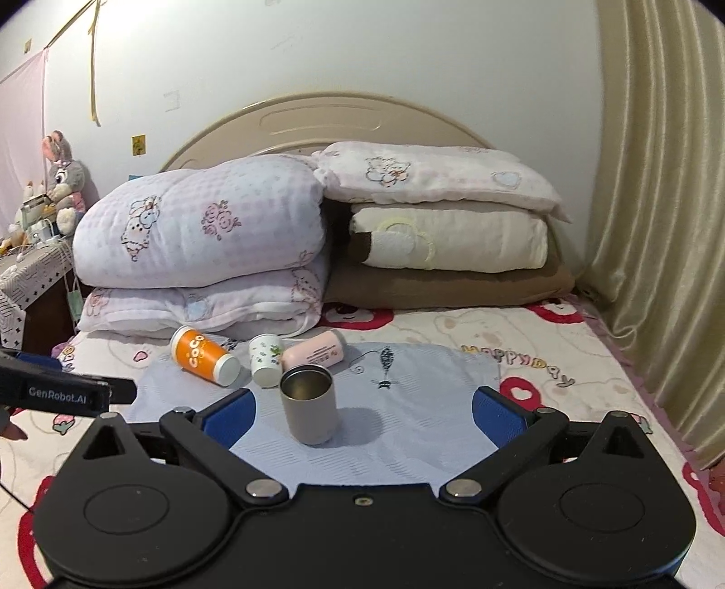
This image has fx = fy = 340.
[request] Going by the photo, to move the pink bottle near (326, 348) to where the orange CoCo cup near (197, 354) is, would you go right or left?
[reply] Left
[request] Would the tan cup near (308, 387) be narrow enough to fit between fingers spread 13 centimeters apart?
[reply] Yep
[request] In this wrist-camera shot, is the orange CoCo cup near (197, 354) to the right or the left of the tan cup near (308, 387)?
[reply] Left
